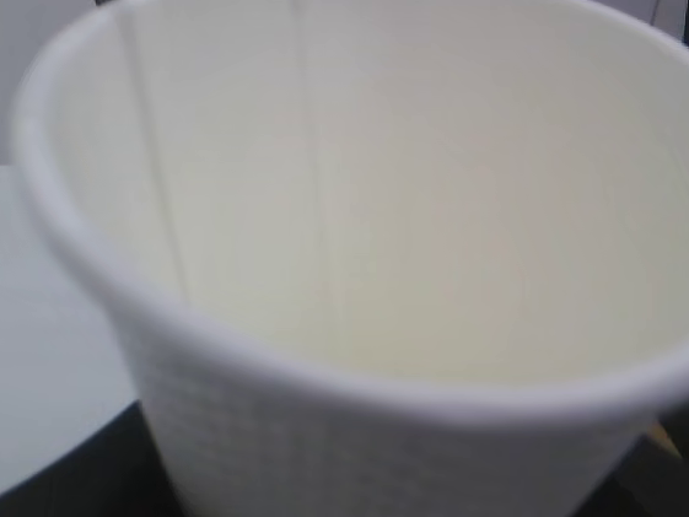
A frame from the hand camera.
The real-world distance between the spot at pixel (x=66, y=392) and the spot at pixel (x=92, y=397) is approximately 2 cm.
Relative to the spot at pixel (x=7, y=454), the spot at pixel (x=0, y=355) is further back by 6 cm.
A string stretched from the spot at pixel (x=91, y=416) to the spot at pixel (x=19, y=301) would measure 14 cm.
In the real scene, the spot at pixel (x=0, y=355) and the spot at pixel (x=41, y=504) are separated by 40 cm, point to point.
The estimated depth of the spot at pixel (x=92, y=397) from the camera is 38 cm.
The camera's distance to the spot at pixel (x=19, y=301) comes out to 46 cm.
Measured from the camera, the spot at pixel (x=66, y=392) is 39 cm away.
